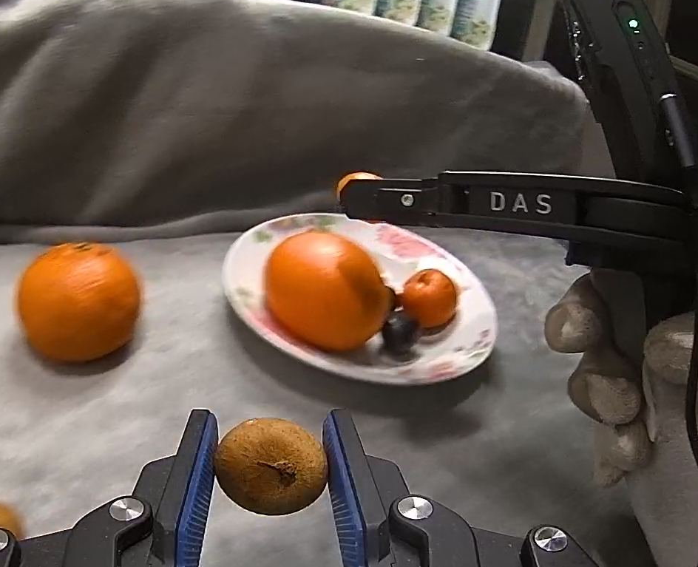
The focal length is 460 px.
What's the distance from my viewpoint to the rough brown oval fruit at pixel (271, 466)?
9.8 centimetres
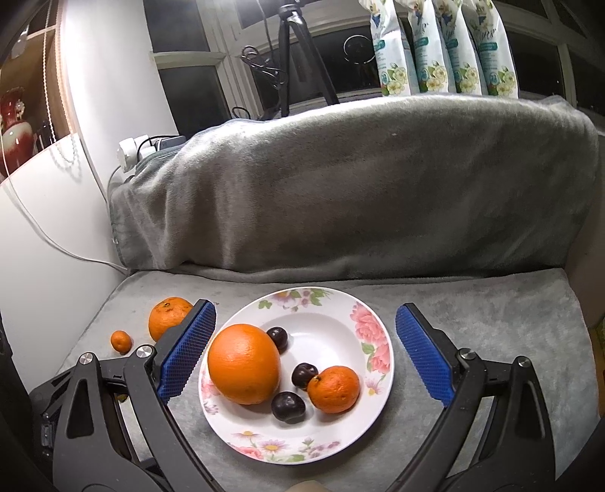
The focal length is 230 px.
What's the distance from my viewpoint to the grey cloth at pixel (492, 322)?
16.4 centimetres
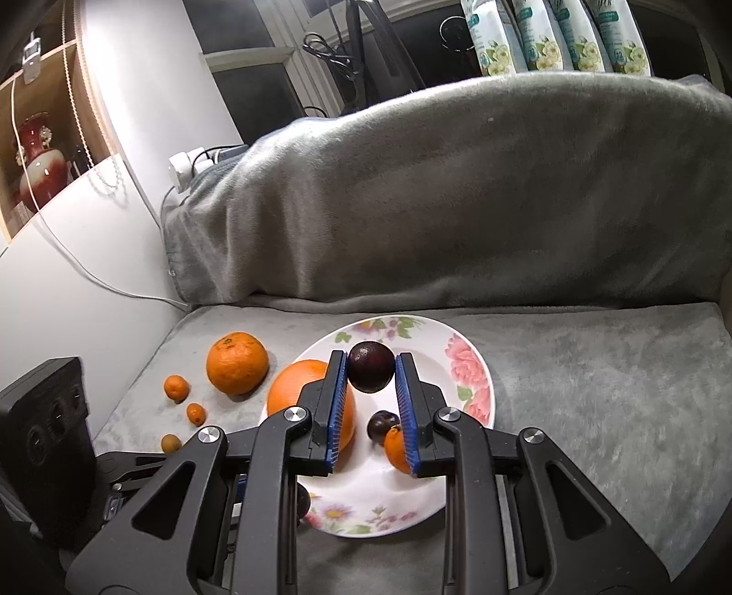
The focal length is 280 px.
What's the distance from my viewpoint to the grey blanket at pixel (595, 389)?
14.1 centimetres
